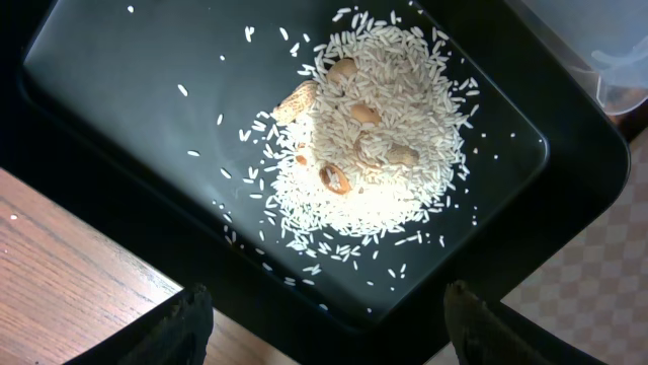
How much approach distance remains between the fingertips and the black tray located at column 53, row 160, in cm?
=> 7.6 cm
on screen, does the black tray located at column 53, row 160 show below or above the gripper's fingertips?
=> above
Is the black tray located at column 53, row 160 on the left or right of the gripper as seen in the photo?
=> left
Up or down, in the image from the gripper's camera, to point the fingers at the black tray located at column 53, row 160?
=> up
